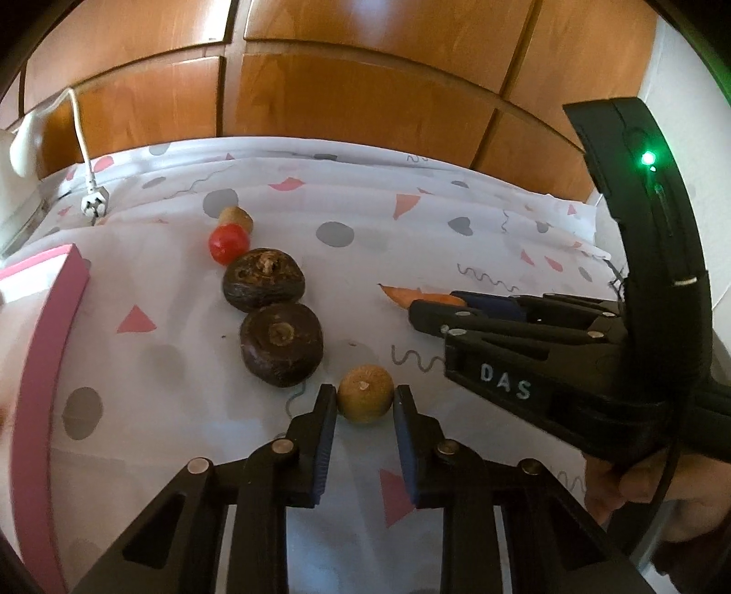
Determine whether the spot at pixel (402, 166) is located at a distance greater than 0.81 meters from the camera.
no
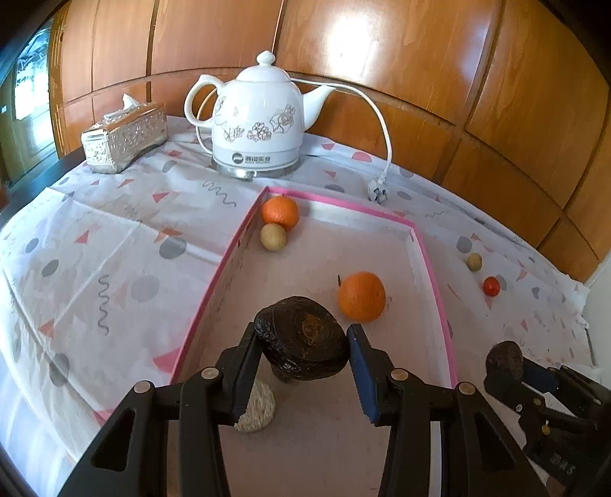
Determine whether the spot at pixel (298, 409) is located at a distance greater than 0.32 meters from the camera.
no
